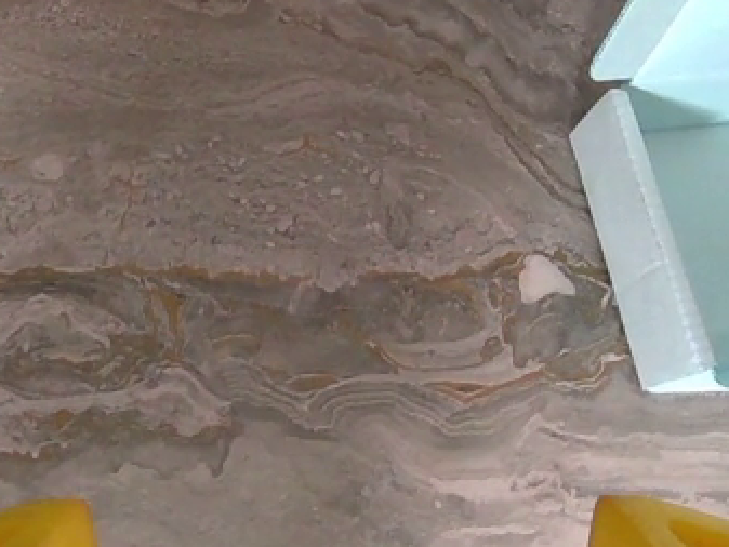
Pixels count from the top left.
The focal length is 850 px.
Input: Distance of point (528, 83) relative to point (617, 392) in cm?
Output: 12.4
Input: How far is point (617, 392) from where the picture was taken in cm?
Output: 31.1
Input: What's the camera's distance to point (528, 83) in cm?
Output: 33.8
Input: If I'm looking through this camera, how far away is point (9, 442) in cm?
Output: 25.8
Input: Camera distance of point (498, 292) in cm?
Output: 31.0
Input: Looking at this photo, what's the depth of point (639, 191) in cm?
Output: 29.0
